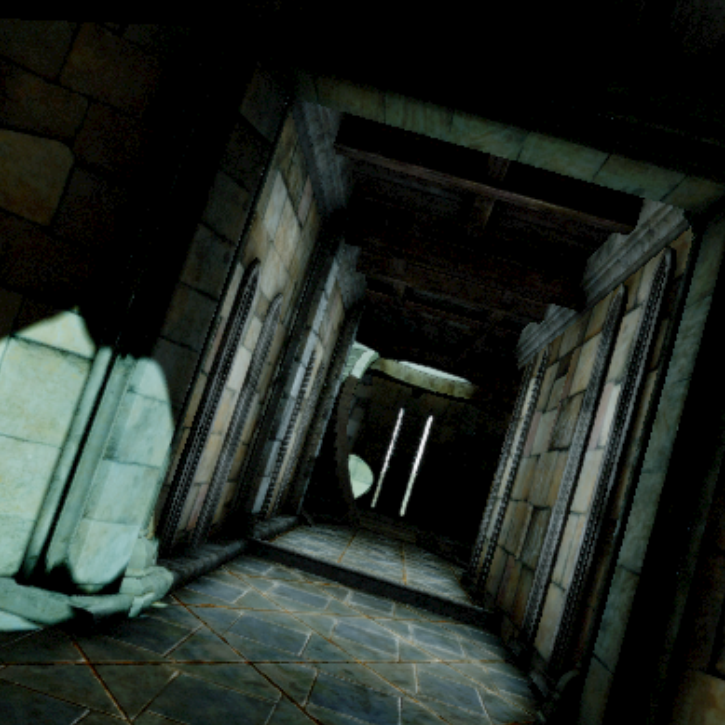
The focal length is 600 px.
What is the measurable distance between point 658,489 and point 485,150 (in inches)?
97.5

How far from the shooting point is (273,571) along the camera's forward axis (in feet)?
20.0

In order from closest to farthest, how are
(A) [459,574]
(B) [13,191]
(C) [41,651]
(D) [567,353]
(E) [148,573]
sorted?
(C) [41,651]
(B) [13,191]
(E) [148,573]
(D) [567,353]
(A) [459,574]

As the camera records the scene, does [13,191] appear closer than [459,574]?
Yes

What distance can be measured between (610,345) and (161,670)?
14.9ft

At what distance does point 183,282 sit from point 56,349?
808 mm

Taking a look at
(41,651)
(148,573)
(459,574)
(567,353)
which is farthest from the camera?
(459,574)

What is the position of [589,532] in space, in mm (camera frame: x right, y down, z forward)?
(1808, 1353, 4563)

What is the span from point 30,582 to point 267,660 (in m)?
1.43

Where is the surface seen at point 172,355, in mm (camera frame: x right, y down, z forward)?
(-1143, -31, 3674)

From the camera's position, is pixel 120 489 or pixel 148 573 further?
pixel 148 573

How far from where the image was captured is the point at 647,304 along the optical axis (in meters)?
4.90

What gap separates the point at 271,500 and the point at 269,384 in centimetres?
249

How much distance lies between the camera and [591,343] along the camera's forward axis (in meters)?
6.36

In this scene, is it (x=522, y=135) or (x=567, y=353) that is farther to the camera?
(x=567, y=353)

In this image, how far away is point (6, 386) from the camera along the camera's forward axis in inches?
134

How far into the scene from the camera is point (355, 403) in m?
19.4

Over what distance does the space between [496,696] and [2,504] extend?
11.6ft

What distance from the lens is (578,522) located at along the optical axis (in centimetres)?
492

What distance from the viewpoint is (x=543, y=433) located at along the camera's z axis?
23.8 ft

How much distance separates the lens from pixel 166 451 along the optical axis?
3.74 metres

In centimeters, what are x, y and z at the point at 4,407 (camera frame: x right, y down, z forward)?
(-198, 26, 339)

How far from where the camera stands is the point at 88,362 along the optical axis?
11.7ft
